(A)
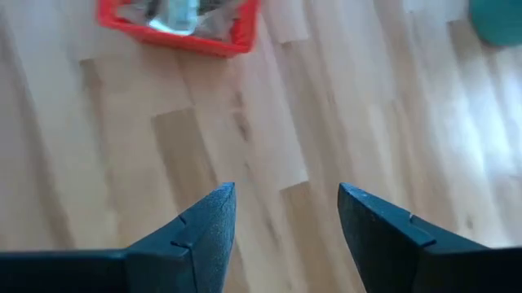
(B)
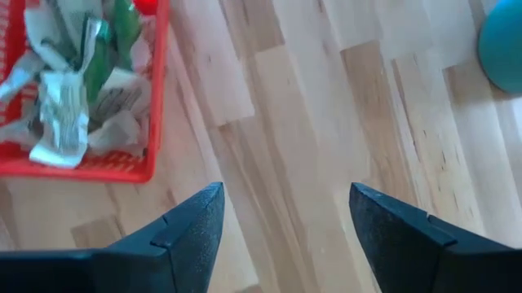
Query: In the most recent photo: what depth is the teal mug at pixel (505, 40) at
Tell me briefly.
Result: About 22.2 centimetres from the camera.
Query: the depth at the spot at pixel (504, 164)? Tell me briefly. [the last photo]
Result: About 25.9 centimetres from the camera.
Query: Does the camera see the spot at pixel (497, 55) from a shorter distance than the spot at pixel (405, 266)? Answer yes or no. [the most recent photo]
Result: no
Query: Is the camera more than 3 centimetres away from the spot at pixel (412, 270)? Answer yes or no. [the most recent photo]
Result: yes
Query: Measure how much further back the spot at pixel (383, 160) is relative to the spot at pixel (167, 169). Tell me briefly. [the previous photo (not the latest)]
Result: Around 5.1 centimetres, I think.
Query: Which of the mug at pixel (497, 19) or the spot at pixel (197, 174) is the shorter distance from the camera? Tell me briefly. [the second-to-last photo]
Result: It looks like the spot at pixel (197, 174) is nearer.
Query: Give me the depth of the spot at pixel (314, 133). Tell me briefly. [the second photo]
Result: 23.7 centimetres.
